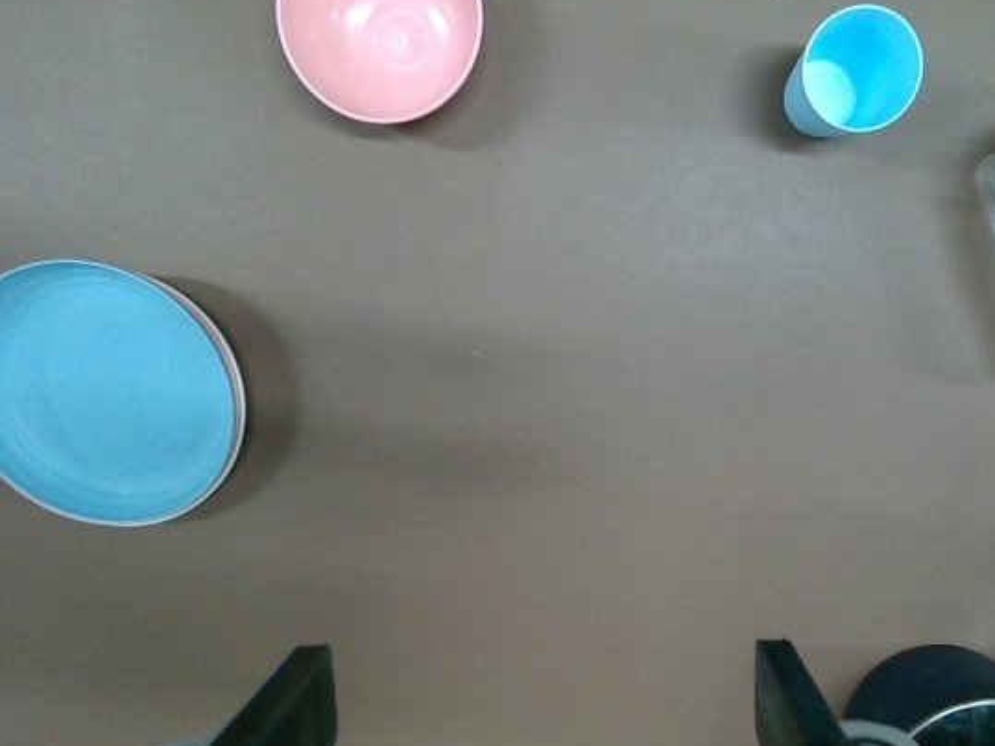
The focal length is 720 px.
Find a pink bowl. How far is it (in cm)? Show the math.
Pixel: (381, 30)
Edges: (279, 35), (480, 35)
Apparent size = 480 - 279 = 201 px
Real size ~ 13.2 cm
Distance from the camera = focal length * real size / apparent size = 720 * 13.2 / 201 = 47.3 cm
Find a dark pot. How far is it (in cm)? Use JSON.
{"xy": [960, 719], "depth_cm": 51.0}
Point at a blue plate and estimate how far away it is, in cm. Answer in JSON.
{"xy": [111, 394], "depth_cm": 54.0}
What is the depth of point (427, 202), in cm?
53.4
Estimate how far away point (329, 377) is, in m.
0.56
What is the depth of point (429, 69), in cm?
50.9
